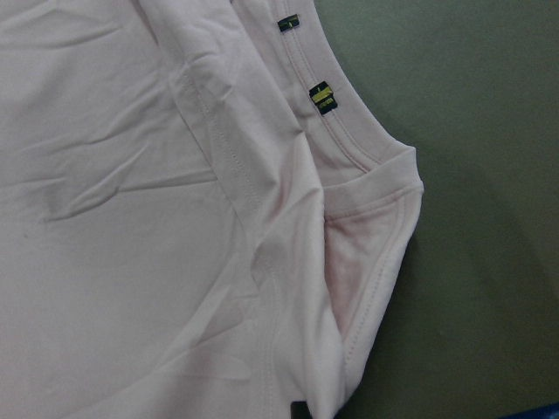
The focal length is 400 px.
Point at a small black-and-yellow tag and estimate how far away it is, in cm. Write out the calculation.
Position in the image: (320, 93)
Edges: (316, 85), (330, 109)
Size in the image = sqrt((330 - 316)**2 + (109 - 85)**2) = 28 px
Physical size ~ 1.7 cm
Distance = focal length * physical size / size in the image = 400 * 1.7 / 28 = 24.3 cm
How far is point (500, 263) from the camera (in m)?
0.223
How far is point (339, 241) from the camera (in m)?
0.230
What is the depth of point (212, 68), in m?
0.240
